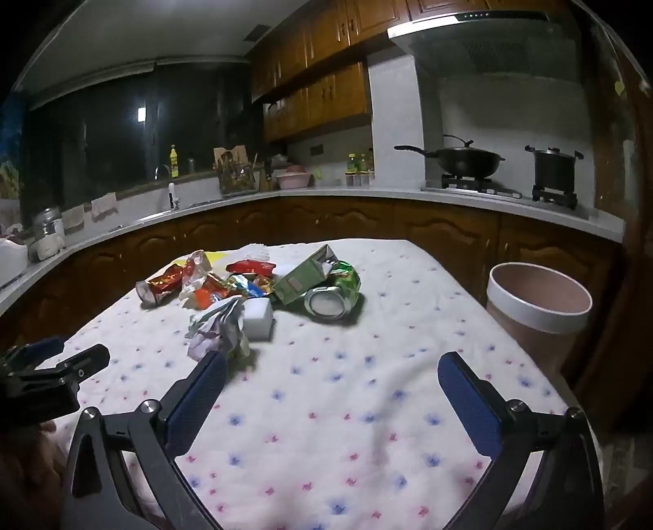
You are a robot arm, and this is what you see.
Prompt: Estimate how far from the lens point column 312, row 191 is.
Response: 1360 millimetres

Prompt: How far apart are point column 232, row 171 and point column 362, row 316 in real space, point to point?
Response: 1793 millimetres

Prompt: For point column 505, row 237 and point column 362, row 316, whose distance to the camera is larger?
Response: Point column 505, row 237

